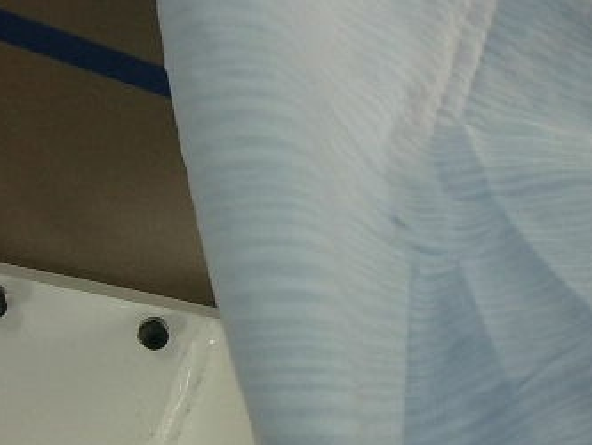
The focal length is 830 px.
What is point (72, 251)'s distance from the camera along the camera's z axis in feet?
1.04

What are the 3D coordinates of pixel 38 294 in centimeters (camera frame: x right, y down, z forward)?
(-9.6, 2.7, 31.1)

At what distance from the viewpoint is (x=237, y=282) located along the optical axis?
0.20 m

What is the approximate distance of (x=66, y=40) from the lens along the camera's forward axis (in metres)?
0.29

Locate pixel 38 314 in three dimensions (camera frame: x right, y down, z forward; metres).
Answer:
(-0.097, 0.035, 0.313)

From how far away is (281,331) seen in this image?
197mm

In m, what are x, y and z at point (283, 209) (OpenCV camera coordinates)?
(-0.003, -0.003, 0.207)

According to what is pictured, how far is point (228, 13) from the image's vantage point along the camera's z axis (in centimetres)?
22.4

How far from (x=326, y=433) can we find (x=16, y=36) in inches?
7.05

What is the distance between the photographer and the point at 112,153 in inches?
12.17

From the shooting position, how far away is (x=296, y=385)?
0.626 feet

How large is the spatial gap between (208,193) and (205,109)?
2.2 centimetres

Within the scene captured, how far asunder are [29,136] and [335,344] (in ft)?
0.50

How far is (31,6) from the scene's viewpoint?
0.914 feet

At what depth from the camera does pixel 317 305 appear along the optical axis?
20.3cm
